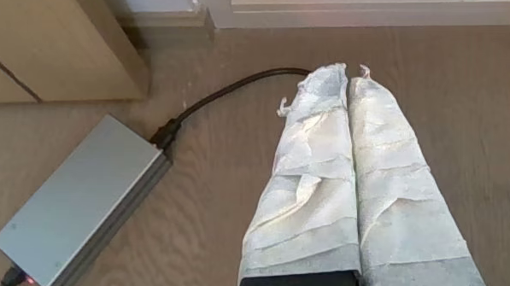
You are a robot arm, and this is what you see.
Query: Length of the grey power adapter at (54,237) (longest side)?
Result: 21.9 centimetres.
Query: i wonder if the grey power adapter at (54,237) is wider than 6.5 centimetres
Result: Yes.
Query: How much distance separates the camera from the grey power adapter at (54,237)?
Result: 70.1 centimetres.
